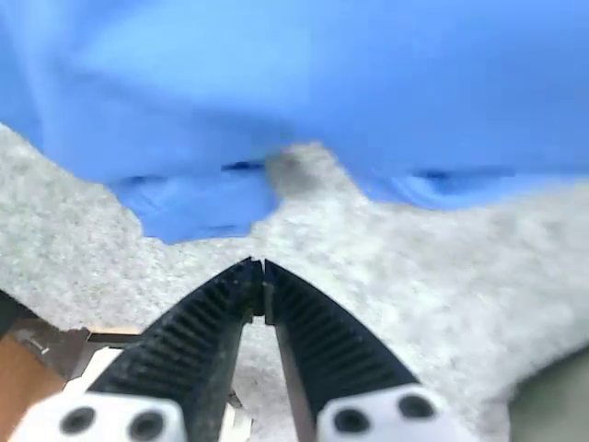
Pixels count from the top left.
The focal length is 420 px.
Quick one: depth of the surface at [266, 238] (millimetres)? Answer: Roughly 183 mm.
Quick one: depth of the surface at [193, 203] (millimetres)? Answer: Roughly 142 mm.
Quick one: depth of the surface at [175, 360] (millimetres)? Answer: Roughly 91 mm.
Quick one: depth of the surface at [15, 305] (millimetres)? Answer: Roughly 206 mm.
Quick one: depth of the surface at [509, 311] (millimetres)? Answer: Roughly 195 mm.
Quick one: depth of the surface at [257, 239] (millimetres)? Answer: Roughly 184 mm.
